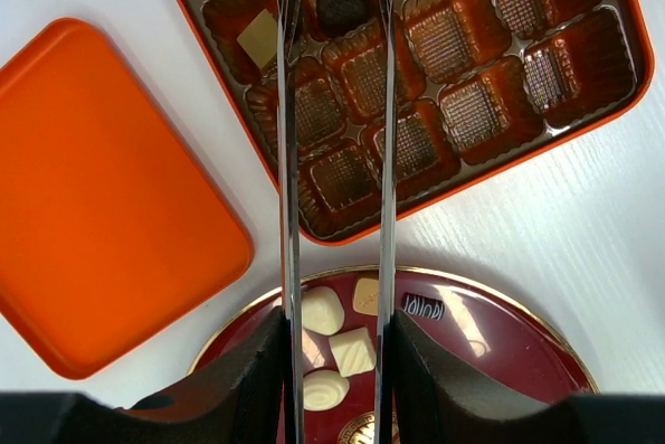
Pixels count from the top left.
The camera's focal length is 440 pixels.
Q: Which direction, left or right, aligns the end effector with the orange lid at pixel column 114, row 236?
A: left
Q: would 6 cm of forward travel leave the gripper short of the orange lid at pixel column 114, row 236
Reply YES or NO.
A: YES
